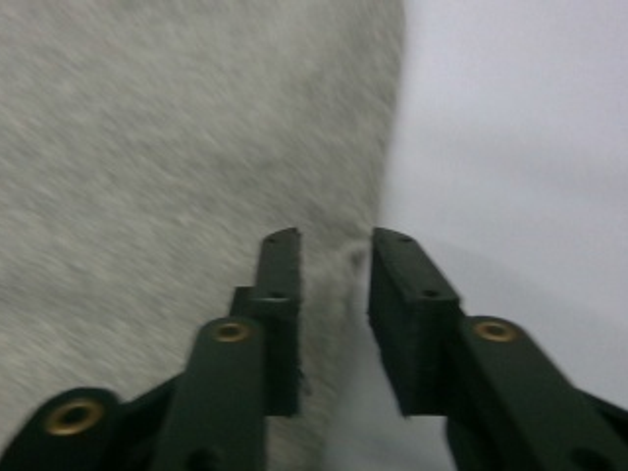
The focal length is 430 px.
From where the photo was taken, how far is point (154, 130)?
0.456 feet

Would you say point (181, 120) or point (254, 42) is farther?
point (254, 42)

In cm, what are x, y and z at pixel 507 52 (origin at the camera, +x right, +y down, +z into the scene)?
(7.7, -7.4, 17.4)

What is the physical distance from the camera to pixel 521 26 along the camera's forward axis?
0.18 meters

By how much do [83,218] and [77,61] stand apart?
0.252 ft

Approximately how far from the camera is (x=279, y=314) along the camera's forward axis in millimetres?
75

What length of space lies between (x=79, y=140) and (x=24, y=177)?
20mm

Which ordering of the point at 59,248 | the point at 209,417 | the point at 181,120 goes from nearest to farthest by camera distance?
1. the point at 209,417
2. the point at 59,248
3. the point at 181,120

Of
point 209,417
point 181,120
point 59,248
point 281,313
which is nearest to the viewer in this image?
point 209,417

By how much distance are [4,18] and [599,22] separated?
0.797 feet

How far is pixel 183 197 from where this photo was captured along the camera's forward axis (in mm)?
123

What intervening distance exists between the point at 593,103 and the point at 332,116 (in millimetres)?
99

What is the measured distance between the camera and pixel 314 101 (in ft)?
0.49

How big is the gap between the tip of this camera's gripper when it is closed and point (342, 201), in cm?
2.1

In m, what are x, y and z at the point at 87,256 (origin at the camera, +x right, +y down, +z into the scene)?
(-0.060, 0.005, 0.109)

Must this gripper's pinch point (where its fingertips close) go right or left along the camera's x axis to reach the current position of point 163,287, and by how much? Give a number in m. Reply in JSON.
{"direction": "left", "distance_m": 0.041}

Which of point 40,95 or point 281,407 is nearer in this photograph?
point 281,407

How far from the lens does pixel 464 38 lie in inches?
6.97

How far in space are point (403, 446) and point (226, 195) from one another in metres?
0.08

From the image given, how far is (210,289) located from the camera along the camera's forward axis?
0.10 meters

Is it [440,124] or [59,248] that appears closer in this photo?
[59,248]

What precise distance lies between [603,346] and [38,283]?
0.15 m

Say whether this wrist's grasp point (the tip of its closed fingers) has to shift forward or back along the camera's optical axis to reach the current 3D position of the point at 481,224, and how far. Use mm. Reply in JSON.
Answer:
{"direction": "forward", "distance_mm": 23}

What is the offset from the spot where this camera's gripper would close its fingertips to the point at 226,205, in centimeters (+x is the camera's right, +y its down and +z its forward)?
(-2.9, -1.7, 0.9)

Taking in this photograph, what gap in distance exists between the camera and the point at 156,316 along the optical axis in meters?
0.10

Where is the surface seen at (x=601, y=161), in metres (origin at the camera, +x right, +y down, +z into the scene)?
(0.098, -0.025, 0.149)

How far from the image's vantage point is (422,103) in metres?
0.16
